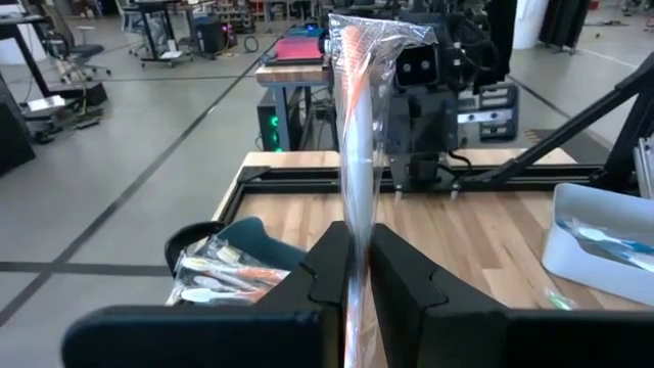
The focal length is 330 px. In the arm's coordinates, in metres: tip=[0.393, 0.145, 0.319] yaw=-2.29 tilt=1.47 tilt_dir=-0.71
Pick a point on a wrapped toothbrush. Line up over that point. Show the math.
Wrapped toothbrush: at (357, 153)
Spot straight below the gripper: (359, 244)
Offset right in the image ≈ 0.002 m
Offset up in the image ≈ 0.001 m
Image right, in the arm's axes = (cos(yaw), sin(yaw)) = (cos(-2.29), sin(-2.29)) = (-0.659, -0.752)
Image up, in the arm's axes = (-sin(yaw), cos(yaw)) = (0.752, -0.659)
Move = offset right × image right + offset up × image up = 0.002 × (-0.659, -0.752) + 0.001 × (0.752, -0.659) = (-0.001, -0.002) m
Target = tip + move = (0.393, 0.145) + (-0.001, -0.002) = (0.392, 0.143) m
Length of the move = √((-0.001)² + (-0.002)²) = 0.002 m
Already lined up (within 0.02 m)? 0.002 < 0.02, so yes
